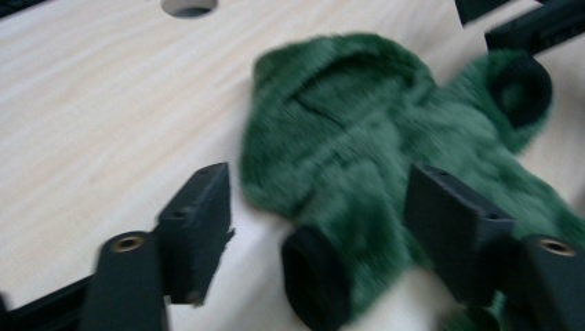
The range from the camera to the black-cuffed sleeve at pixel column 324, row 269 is 4.4 inches.
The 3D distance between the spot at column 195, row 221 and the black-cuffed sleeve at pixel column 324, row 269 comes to 2.4 inches.
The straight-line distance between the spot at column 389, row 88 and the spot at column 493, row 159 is 2.8 inches.
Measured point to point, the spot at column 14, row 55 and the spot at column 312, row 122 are 8.9 inches apart.
